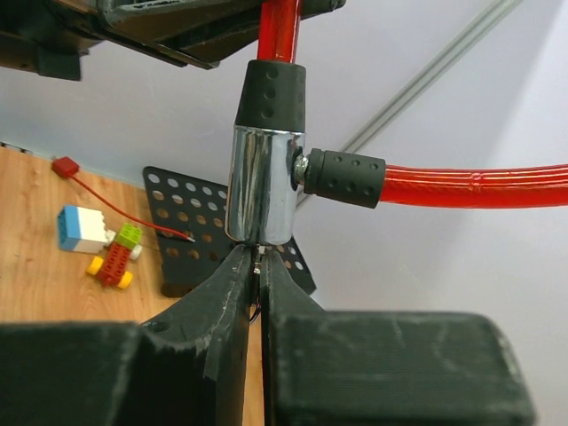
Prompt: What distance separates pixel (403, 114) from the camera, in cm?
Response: 92 centimeters

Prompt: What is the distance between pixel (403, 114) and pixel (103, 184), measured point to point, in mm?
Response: 686 millimeters

